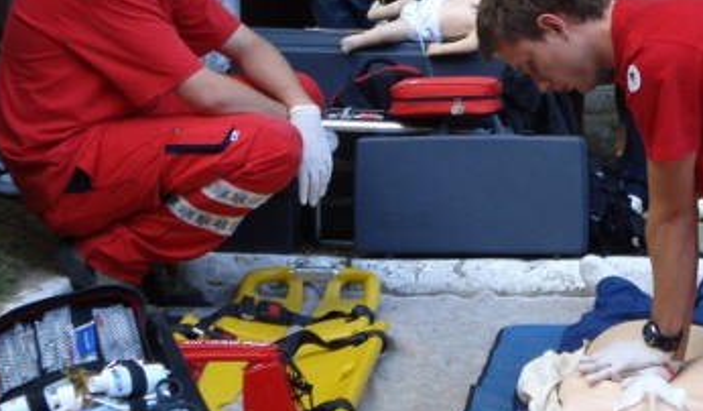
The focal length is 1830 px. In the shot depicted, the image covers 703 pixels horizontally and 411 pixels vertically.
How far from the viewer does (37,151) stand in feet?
18.0

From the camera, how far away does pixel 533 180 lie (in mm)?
5748

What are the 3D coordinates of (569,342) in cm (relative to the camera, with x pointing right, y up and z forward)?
(57, -36, 472)

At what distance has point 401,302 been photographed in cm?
562

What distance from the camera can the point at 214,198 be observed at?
532 cm

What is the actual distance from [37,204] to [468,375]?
1.47 m

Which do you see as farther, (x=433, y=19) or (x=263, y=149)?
(x=433, y=19)

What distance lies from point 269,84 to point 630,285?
143cm

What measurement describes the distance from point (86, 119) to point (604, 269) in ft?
5.24

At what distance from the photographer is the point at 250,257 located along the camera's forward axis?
586cm

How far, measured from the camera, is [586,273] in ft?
17.1

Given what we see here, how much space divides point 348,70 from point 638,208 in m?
1.10

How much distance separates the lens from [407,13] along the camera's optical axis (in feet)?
20.8

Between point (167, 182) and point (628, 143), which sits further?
point (628, 143)

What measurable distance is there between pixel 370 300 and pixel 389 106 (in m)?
0.94

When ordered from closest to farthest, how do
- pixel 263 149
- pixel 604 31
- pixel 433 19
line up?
pixel 604 31 < pixel 263 149 < pixel 433 19

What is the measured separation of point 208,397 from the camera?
4597 millimetres

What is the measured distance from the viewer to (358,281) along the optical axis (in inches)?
222

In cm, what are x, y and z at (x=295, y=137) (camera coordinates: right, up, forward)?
(-16, 20, 542)

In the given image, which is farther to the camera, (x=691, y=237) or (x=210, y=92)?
(x=210, y=92)

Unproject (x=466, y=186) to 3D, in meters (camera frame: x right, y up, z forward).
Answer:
(0.36, 0.06, 5.79)

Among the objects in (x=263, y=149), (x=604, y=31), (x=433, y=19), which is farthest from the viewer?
(x=433, y=19)

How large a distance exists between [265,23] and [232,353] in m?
3.26
